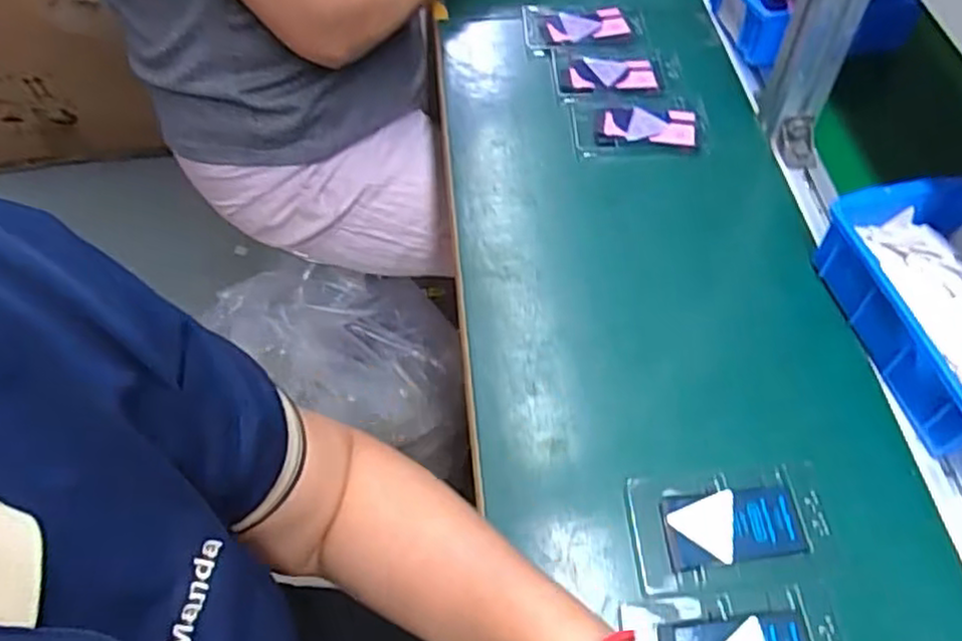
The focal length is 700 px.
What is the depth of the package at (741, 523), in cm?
44.6
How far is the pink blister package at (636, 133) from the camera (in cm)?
65.5
